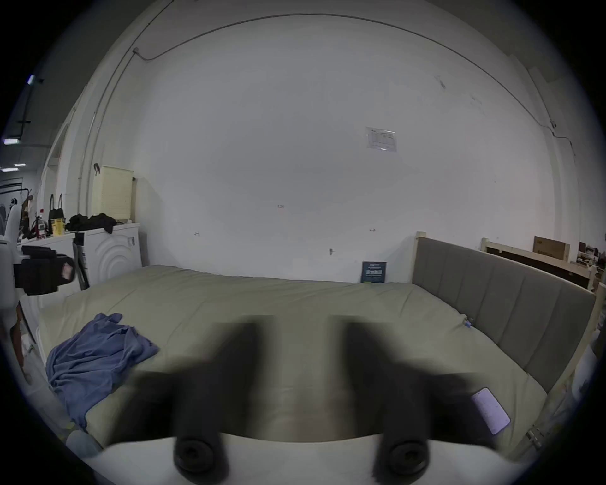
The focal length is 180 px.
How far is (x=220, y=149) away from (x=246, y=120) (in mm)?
281

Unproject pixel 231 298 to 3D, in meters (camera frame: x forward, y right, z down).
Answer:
(0.795, -0.344, 0.271)

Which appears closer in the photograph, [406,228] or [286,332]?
[286,332]

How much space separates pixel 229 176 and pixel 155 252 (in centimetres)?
98.0

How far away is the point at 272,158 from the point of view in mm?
1096

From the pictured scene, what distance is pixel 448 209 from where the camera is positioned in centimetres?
107.3

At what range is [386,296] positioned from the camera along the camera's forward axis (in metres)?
0.848

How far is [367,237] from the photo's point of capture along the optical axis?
114.3cm

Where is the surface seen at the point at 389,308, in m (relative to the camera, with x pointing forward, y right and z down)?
(0.727, 0.397, 0.299)

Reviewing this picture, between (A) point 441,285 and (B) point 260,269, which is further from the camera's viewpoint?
(B) point 260,269

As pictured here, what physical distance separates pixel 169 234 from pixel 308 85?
1594 mm

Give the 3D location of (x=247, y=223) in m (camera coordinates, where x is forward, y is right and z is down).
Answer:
(1.167, -0.373, -0.128)

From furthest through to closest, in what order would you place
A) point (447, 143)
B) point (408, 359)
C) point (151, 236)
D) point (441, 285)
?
point (151, 236) > point (447, 143) > point (441, 285) > point (408, 359)

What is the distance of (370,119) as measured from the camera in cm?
101.1

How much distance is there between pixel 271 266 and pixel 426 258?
1.002m

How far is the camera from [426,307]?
2.188ft

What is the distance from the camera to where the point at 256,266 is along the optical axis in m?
1.204

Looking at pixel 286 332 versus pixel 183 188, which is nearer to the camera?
pixel 286 332

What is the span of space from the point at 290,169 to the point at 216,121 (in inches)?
29.32

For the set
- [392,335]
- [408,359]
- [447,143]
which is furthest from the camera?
[447,143]

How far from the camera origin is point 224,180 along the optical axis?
3.715 ft

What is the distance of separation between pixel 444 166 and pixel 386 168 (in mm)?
539

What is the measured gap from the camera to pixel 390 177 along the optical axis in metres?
1.072
